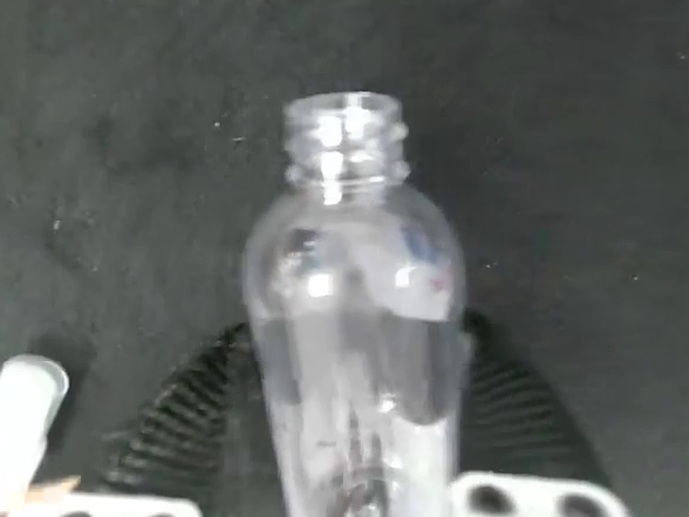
Prompt: Say whether the point at (186, 124) sits closer to the lens than the point at (641, 510) does.
Response: Yes

Prompt: What's the distance to the black counter at pixel (589, 127) from the camera position? Roughly is fine. Reply in plain English.
Response: Somewhere near 13 centimetres.

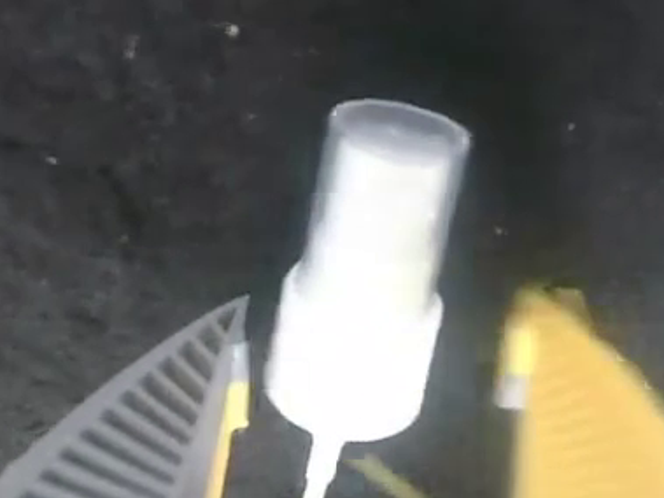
Prompt: What's the distance to the point at (566, 146) from the camera position? Roughly is fine. Reply in plain English.
Response: Somewhere near 12 centimetres.

